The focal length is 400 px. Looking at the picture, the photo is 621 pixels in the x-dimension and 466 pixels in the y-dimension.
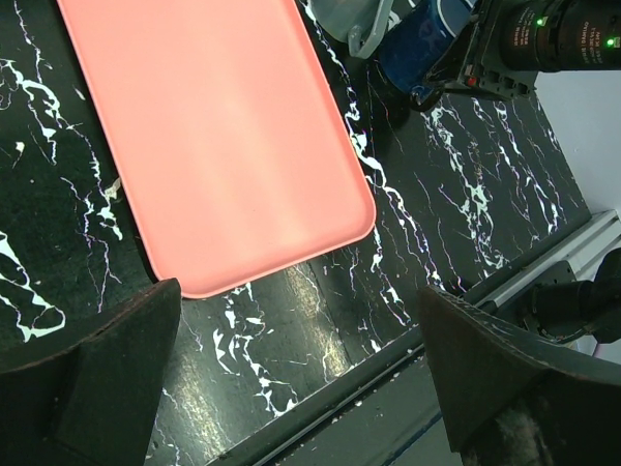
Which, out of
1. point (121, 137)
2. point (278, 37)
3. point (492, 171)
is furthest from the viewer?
point (492, 171)

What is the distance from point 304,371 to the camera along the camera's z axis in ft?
1.106

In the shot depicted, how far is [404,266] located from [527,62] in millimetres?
213

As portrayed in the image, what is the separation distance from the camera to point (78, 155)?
0.956 ft

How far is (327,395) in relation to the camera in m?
0.343

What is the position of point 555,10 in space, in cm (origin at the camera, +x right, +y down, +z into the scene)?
(18.9, -17.1, 31.3)

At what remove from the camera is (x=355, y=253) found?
39.3 centimetres

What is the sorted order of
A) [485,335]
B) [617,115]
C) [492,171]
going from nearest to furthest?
[485,335], [492,171], [617,115]

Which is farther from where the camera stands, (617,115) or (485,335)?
(617,115)

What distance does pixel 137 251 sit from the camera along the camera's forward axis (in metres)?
0.295

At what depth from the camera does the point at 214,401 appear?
0.295m

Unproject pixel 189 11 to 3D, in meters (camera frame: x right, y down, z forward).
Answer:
(-0.110, -0.201, 0.366)

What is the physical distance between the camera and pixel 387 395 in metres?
0.369

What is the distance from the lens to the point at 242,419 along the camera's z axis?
302 mm

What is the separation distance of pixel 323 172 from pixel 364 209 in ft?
0.185

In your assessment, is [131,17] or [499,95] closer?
[131,17]

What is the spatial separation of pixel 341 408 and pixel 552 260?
381 mm

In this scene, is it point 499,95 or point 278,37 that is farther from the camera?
point 278,37

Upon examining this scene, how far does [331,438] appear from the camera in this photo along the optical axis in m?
0.331

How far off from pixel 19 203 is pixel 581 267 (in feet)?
2.207

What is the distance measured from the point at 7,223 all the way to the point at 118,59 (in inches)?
6.03

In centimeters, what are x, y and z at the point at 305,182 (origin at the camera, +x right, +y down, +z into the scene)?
(-0.4, -4.7, 38.2)

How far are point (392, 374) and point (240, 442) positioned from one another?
0.510 feet
